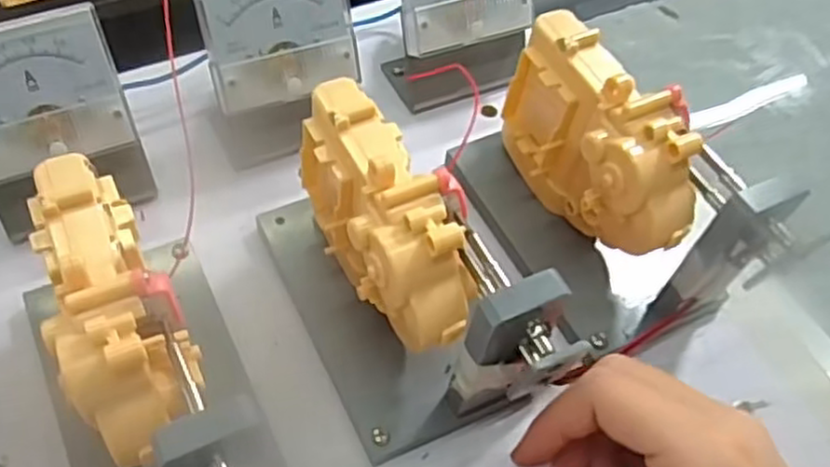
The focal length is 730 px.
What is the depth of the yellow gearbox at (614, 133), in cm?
28.8
